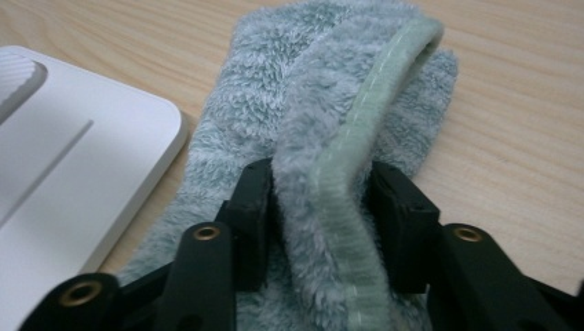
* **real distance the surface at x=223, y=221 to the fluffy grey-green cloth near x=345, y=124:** 4.1 cm
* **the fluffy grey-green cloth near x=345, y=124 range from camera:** 8.1 cm
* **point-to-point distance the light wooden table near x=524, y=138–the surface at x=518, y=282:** 9.5 cm
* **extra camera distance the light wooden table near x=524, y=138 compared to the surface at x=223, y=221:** 4.8 cm
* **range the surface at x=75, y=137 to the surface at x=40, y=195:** 2.7 cm
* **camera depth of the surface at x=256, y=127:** 11.1 cm
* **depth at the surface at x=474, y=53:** 14.8 cm
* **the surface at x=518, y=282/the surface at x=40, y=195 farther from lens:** the surface at x=40, y=195
